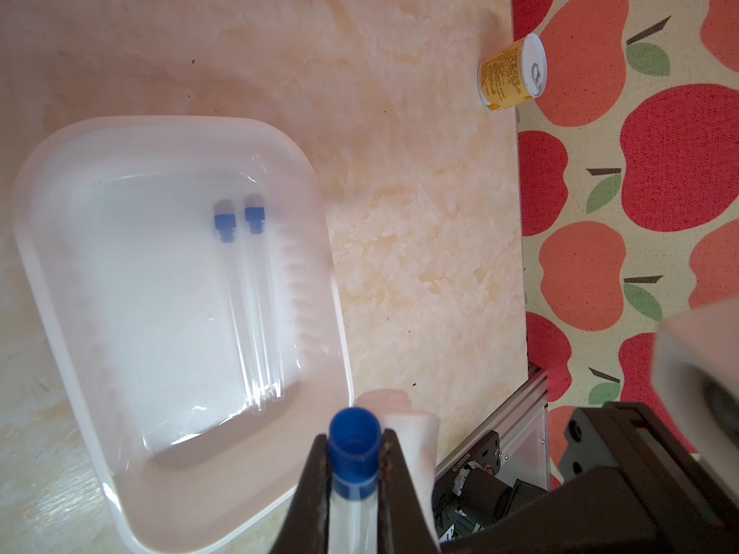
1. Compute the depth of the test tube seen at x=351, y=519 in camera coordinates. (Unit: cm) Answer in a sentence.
Relative to the camera, the test tube seen at x=351, y=519 sits at a depth of 9 cm.
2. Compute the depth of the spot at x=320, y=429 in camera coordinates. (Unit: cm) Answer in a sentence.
Relative to the camera, the spot at x=320, y=429 sits at a depth of 26 cm.
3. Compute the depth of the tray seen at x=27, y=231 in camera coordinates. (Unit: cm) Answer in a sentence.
Relative to the camera, the tray seen at x=27, y=231 sits at a depth of 13 cm.
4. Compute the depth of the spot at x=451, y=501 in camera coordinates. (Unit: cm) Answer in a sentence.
Relative to the camera, the spot at x=451, y=501 sits at a depth of 45 cm.
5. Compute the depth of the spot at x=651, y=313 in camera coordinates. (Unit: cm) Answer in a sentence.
Relative to the camera, the spot at x=651, y=313 sits at a depth of 54 cm.
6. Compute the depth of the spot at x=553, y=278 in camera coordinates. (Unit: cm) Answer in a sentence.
Relative to the camera, the spot at x=553, y=278 sits at a depth of 64 cm.
